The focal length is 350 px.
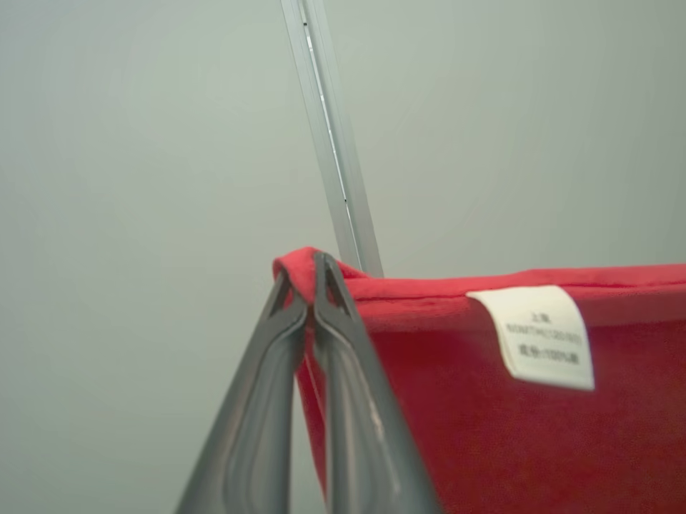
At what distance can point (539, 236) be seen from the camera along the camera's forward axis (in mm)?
625

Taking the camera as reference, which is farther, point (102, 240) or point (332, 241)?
point (332, 241)

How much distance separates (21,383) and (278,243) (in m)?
0.407

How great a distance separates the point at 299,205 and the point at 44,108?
1.220 ft

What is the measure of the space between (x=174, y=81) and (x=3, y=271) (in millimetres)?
346

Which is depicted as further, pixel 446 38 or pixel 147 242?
pixel 446 38

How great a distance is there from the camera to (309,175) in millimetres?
548

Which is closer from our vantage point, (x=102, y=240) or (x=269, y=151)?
(x=102, y=240)

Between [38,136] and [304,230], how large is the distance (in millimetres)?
386

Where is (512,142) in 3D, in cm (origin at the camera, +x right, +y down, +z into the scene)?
(27.4, -18.7, 59.7)

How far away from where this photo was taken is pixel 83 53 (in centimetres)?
41.1

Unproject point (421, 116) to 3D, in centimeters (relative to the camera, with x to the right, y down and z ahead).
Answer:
(11.9, -21.5, 54.7)

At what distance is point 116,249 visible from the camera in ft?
1.487

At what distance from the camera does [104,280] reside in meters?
0.452

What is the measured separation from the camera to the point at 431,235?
22.36 inches

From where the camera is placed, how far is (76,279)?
0.438m

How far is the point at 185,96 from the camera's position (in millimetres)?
469

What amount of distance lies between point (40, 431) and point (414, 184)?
2.134ft

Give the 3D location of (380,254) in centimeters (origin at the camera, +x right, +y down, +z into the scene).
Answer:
(5.7, -0.5, 55.3)

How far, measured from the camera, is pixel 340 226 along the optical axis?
55.4 centimetres

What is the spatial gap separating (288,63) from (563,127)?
0.464m
